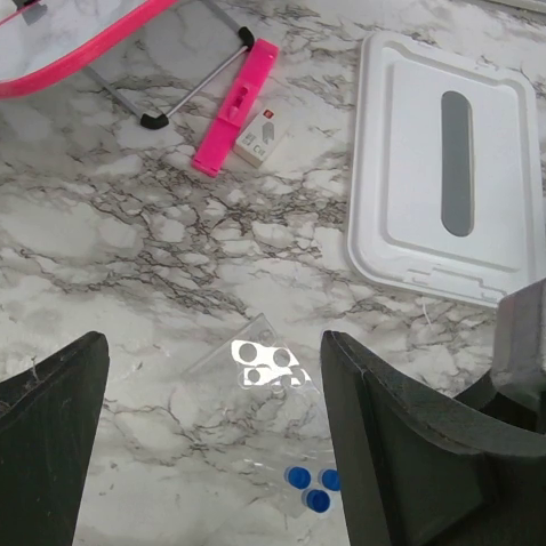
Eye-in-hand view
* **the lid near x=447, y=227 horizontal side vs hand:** Right
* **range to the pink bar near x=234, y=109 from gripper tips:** 355 millimetres
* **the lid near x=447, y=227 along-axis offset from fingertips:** 260 millimetres
